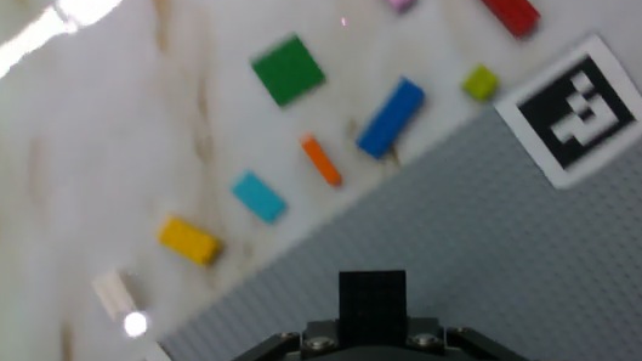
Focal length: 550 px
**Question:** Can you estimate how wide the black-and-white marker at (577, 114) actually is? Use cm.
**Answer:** 7.1 cm, roughly.

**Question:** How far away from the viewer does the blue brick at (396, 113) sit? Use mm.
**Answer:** The camera is 311 mm from the blue brick at (396, 113).

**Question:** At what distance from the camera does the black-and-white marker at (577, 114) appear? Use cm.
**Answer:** About 31.8 cm.

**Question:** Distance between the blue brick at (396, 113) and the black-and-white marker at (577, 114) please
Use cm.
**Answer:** About 10.5 cm apart.

